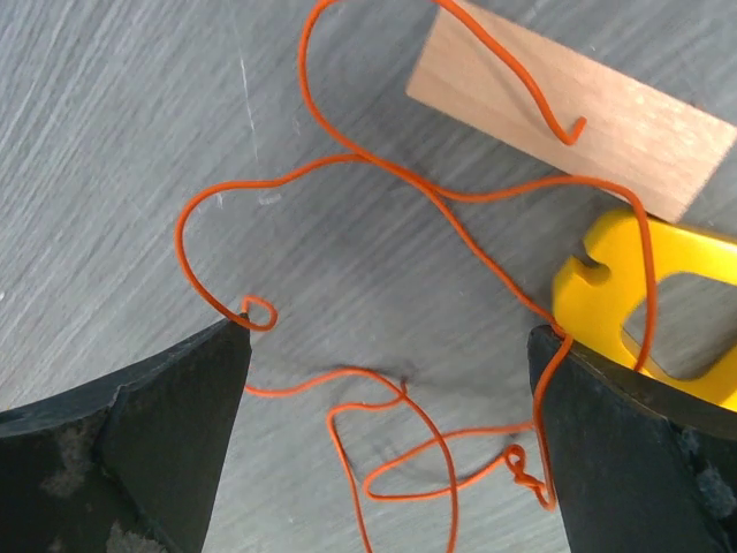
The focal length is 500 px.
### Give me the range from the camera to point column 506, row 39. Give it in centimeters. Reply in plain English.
Seen from the camera, point column 506, row 39 lies at a depth of 11.6 centimeters.

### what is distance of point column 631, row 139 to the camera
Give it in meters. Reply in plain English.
Point column 631, row 139 has a depth from the camera of 0.114 meters.

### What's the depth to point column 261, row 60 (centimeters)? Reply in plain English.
The camera is separated from point column 261, row 60 by 15.1 centimeters.

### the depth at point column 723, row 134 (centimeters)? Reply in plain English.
Point column 723, row 134 has a depth from the camera of 10.8 centimeters.

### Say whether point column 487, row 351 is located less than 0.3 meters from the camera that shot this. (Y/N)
Y

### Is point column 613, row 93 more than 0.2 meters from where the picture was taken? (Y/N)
N

